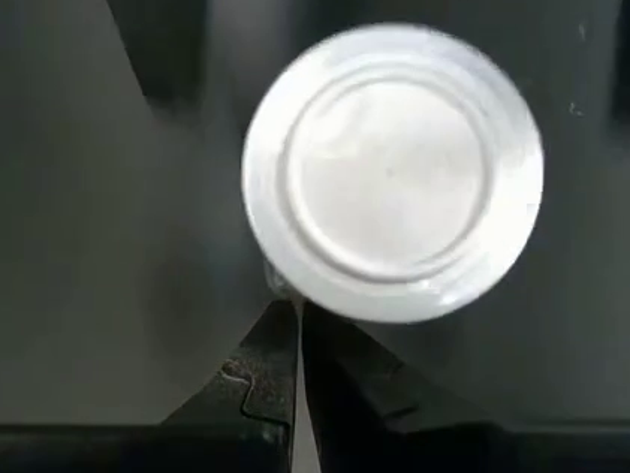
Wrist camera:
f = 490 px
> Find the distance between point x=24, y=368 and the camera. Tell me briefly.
From the lens, point x=24, y=368 is about 7.0 in away.
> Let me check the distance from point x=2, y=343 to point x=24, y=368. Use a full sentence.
A string stretched from point x=2, y=343 to point x=24, y=368 would measure 0.5 in.
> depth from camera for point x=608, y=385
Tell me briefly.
In camera coordinates, point x=608, y=385 has a depth of 7.3 in.
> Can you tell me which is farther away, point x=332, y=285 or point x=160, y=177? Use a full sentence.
Of point x=332, y=285 and point x=160, y=177, the one farther from the camera is point x=160, y=177.
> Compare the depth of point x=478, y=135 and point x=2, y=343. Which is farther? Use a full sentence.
Comparing point x=2, y=343 and point x=478, y=135, the more distant object is point x=2, y=343.
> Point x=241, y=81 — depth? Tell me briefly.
Judging by eye, point x=241, y=81 is 7.1 in from the camera.
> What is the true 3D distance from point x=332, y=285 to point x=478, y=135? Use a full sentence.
The segment joining point x=332, y=285 and point x=478, y=135 has a length of 1.2 in.
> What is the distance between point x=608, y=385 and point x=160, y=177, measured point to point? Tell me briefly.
The distance from point x=608, y=385 to point x=160, y=177 is 7.1 in.
